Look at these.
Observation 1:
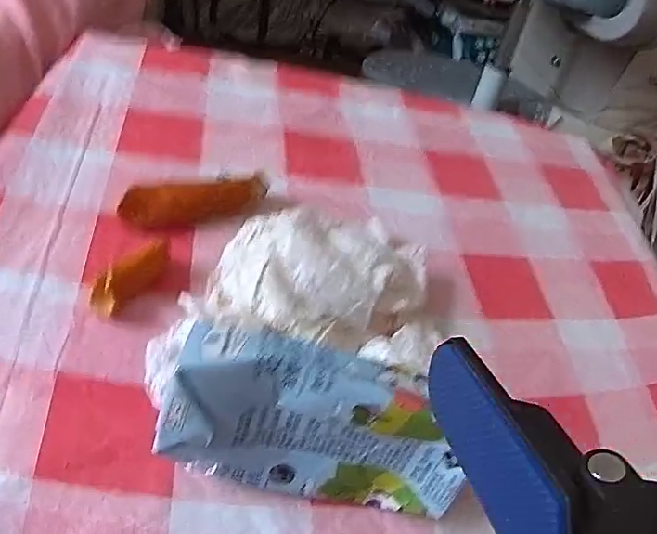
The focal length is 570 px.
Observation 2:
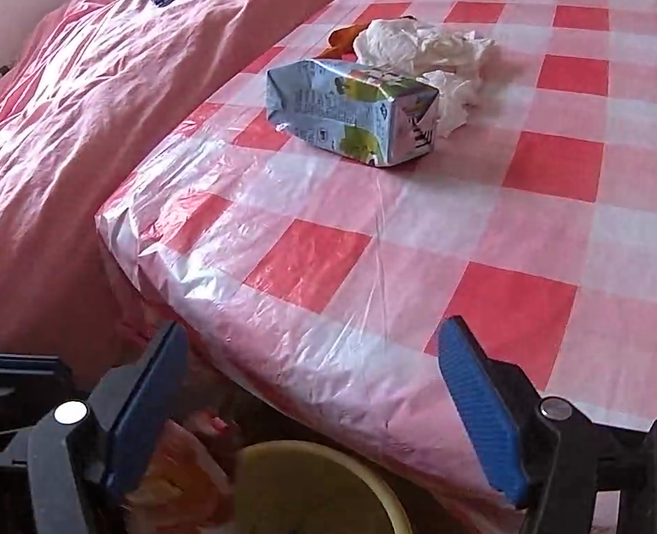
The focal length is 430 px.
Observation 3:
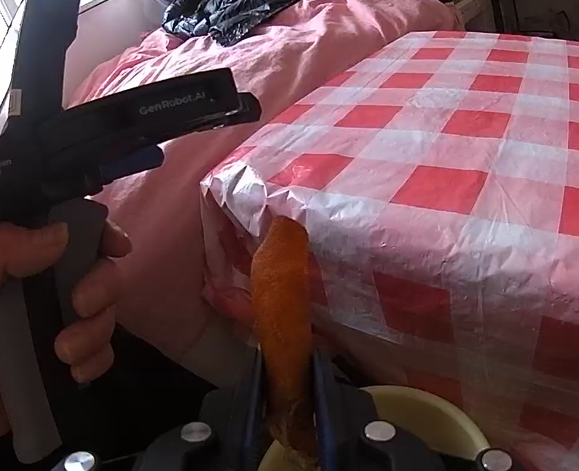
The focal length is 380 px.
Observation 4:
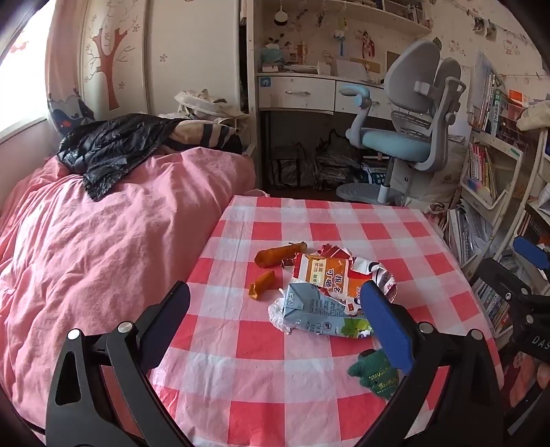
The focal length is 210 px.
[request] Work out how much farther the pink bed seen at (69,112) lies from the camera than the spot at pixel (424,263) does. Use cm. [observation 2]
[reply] Around 20.8 cm, I think.
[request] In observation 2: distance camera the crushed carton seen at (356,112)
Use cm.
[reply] It's 26.2 cm away.
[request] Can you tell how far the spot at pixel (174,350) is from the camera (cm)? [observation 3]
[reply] Maybe 38.8 cm.
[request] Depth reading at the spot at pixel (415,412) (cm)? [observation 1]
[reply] The spot at pixel (415,412) sits about 20.8 cm away.
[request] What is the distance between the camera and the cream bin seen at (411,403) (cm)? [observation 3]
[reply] Its depth is about 30.7 cm.
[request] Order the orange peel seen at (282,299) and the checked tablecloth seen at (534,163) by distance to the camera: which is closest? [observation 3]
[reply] The orange peel is the nearer one.
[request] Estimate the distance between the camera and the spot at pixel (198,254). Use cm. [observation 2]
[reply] I'd say 27.2 cm.
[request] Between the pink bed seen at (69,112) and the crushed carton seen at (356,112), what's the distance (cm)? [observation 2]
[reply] The distance is about 37.4 cm.
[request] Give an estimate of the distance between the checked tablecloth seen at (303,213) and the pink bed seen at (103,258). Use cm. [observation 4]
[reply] Around 39.8 cm, point to point.
